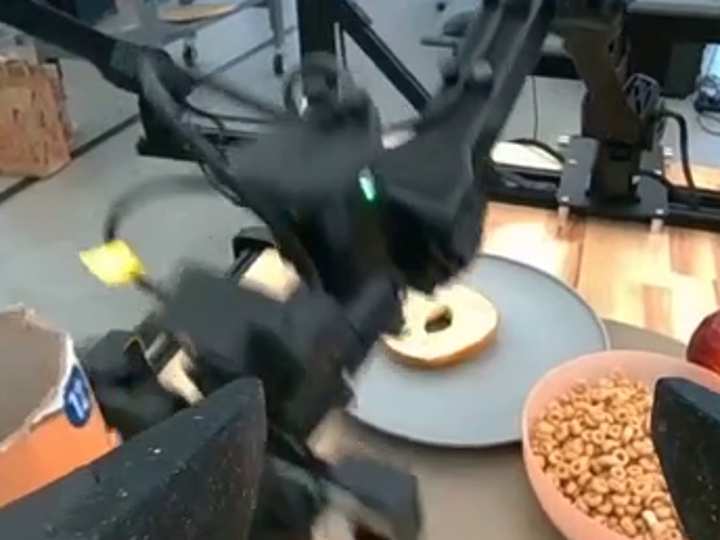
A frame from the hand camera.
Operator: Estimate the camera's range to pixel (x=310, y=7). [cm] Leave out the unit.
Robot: 77.3
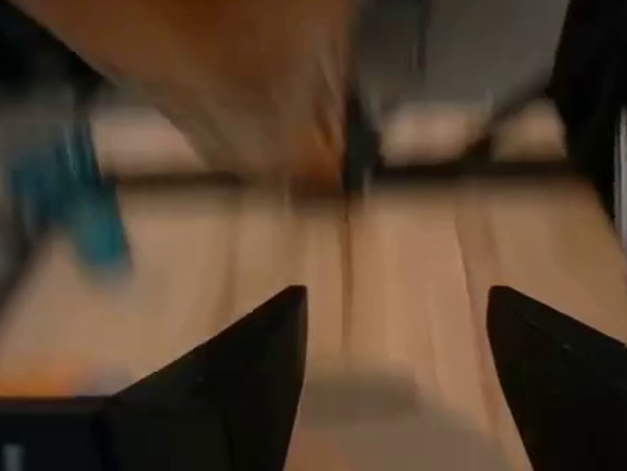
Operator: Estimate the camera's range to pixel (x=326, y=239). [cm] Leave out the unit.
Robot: 59.7
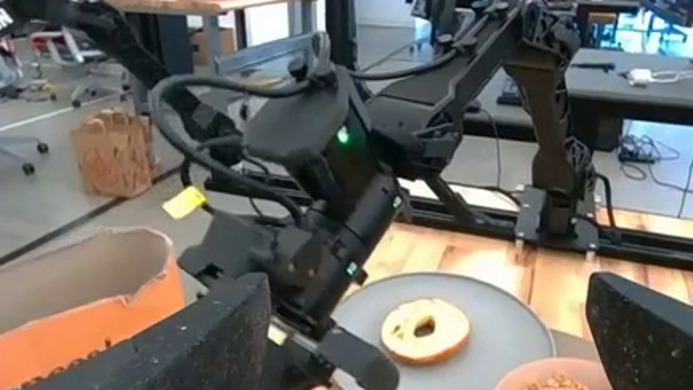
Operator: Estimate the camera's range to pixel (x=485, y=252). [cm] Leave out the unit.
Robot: 78.9
